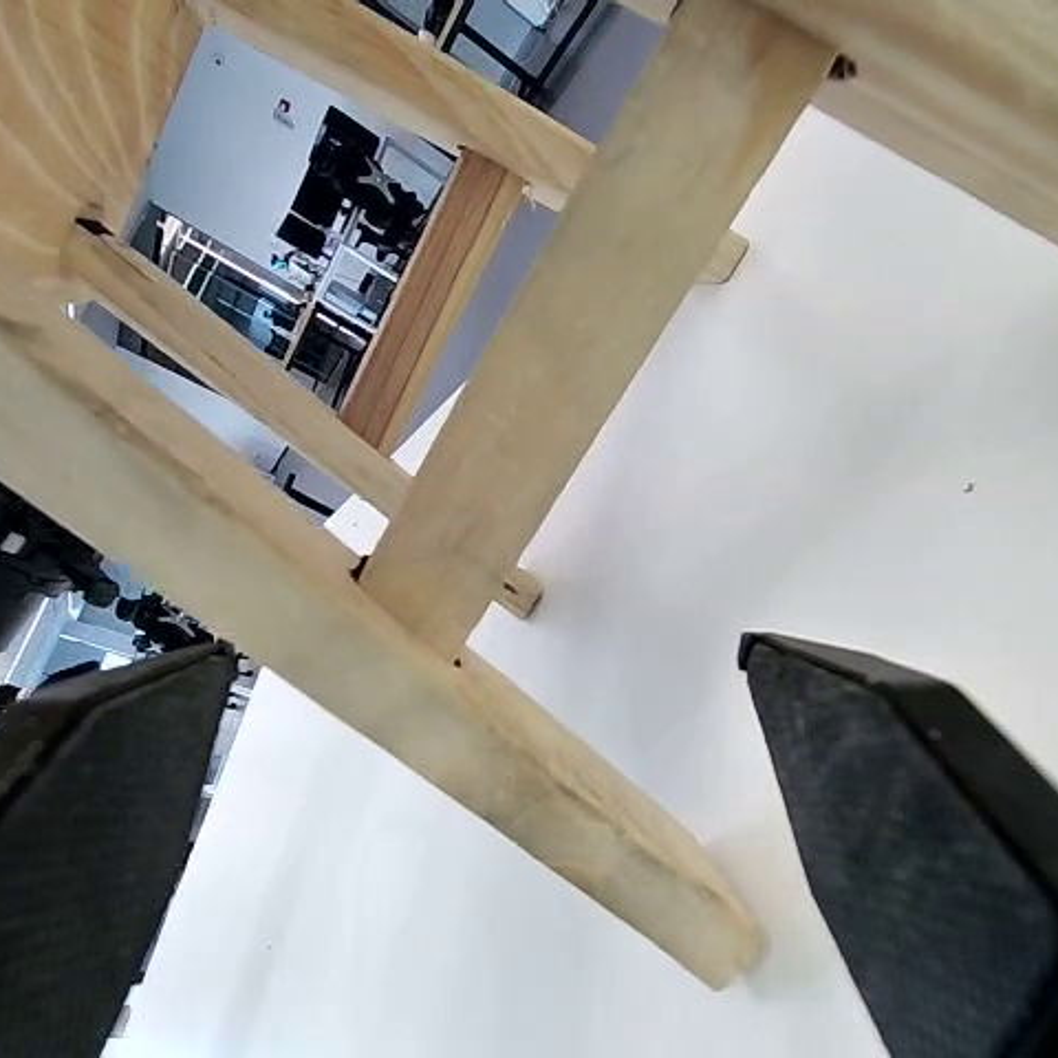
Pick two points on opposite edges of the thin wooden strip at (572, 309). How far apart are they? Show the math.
Actual span ≈ 2.6 cm
Edge pixels: (527, 281), (644, 355)
Apparent span = √((644 − 527)² + (355 − 281)²) = 138 px
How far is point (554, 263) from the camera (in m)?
0.121
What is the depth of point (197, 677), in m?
0.089
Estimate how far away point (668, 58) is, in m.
0.111
